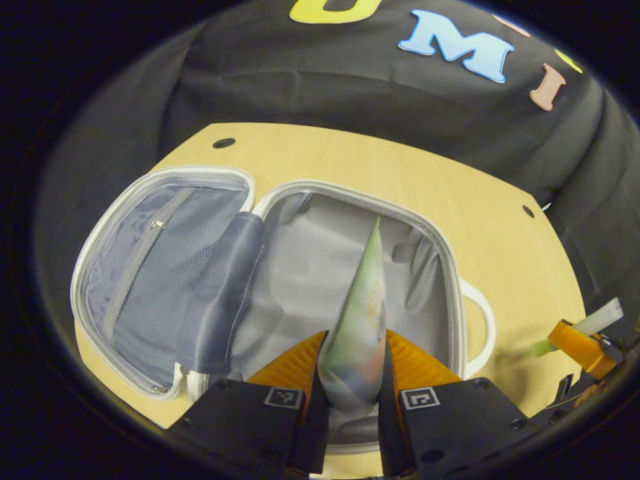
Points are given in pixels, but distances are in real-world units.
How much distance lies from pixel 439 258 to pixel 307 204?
19.9 cm

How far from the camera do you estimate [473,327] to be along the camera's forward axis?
24.0 centimetres

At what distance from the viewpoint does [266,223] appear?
267 millimetres

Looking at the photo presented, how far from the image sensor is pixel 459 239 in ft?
1.194

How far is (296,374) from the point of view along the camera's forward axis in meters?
0.084

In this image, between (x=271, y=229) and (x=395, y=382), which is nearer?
(x=395, y=382)

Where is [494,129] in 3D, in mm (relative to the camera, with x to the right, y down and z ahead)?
(670, -525, 528)

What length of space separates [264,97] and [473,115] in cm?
83.8

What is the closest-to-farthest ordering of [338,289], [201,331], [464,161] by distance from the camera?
[201,331] < [338,289] < [464,161]

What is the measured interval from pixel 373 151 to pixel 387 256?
39.9 cm

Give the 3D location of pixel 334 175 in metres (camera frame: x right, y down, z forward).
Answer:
(0.028, -0.160, 0.444)

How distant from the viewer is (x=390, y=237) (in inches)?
11.34

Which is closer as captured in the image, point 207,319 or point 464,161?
point 207,319

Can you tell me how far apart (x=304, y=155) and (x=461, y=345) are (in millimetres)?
521

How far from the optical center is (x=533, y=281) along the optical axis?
0.308 metres

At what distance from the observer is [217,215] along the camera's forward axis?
0.271m

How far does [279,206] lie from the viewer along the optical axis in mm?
284

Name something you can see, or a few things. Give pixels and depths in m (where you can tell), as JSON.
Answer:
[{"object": "open suitcase", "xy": [302, 267], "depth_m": 0.288}, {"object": "wooden table", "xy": [395, 167], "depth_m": 0.509}, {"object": "green-tinted tube", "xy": [359, 320]}]
